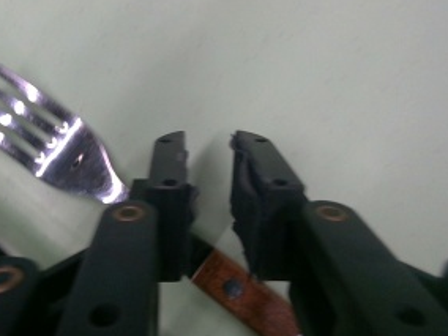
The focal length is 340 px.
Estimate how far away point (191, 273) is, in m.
0.11
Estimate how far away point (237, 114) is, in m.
0.12
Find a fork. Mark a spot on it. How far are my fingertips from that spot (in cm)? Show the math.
Where the fingertips would meet: pixel (217, 194), depth: about 11.2 cm
Fork: pixel (38, 133), depth: about 11.7 cm
Ahead = object depth - fingertip depth = 11.7 - 11.2 = 0.5 cm
Right of the fingertips: about -6.1 cm
Down from the fingertips: about -2.1 cm
Total distance = sqrt(ahead^2 + right^2 + down^2) = sqrt(0.5^2 + (-6.1)^2 + (-2.1)^2) = 6.5 cm
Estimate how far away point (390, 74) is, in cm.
11.7
